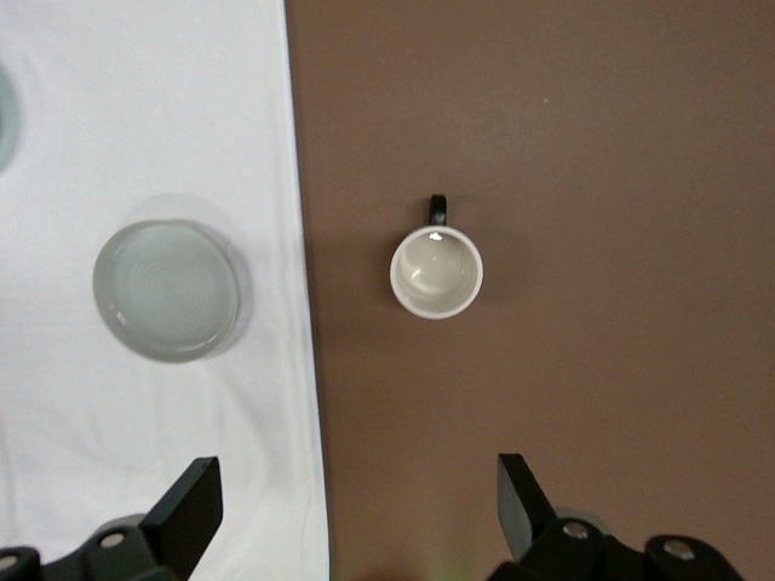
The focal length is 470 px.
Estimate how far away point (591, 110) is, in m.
0.519
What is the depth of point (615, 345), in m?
0.576
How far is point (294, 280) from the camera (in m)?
0.586
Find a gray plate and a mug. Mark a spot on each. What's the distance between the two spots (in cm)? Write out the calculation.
Gray plate: pixel (165, 289), depth ≈ 59.4 cm
Mug: pixel (436, 274), depth ≈ 56.7 cm
Offset in the image plane ≈ 34.3 cm
Depth offset = 59.4 - 56.7 = 2.7 cm
Distance = √(offset in the image plane² + depth offset²) = √(34.3² + 2.7²) = 34.4 cm
